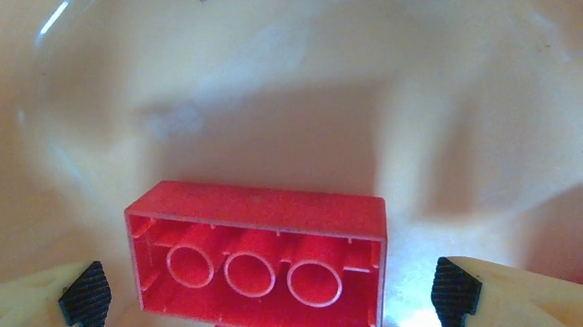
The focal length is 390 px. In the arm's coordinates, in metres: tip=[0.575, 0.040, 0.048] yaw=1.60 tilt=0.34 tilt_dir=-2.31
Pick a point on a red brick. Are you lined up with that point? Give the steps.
Red brick: pixel (258, 265)
Where the gripper would land: (272, 274)
Gap right in the image ≈ -0.005 m
Gap up in the image ≈ -0.002 m
Image right, in the arm's axes = (cos(yaw), sin(yaw)) = (cos(1.60), sin(1.60)) = (-0.029, 1.000)
Image up, in the arm's axes = (-sin(yaw), cos(yaw)) = (-1.000, -0.029)
Move = gap right * image right + gap up * image up = -0.005 * (-0.029, 1.000) + (-0.002) * (-1.000, -0.029) = (0.002, -0.005) m
New position = tip + move = (0.575, 0.040) + (0.002, -0.005) = (0.577, 0.035) m
Length of the move = sqrt(0.002^2 + (-0.005)^2) = 0.005 m
Lined up (within 0.02 m)? 0.005 < 0.02, so yes
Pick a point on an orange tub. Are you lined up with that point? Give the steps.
Orange tub: pixel (244, 41)
Where the gripper would land: (272, 274)
Gap right in the image ≈ -0.011 m
Gap up in the image ≈ 0.055 m
Image right, in the arm's axes = (cos(yaw), sin(yaw)) = (cos(1.60), sin(1.60)) = (-0.029, 1.000)
Image up, in the arm's axes = (-sin(yaw), cos(yaw)) = (-1.000, -0.029)
Move = gap right * image right + gap up * image up = -0.011 * (-0.029, 1.000) + 0.055 * (-1.000, -0.029) = (-0.055, -0.013) m
New position = tip + move = (0.575, 0.040) + (-0.055, -0.013) = (0.520, 0.027) m
Length of the move = sqrt((-0.055)^2 + (-0.013)^2) = 0.057 m
Lined up (within 0.02 m)? 0.057 >= 0.02, so no
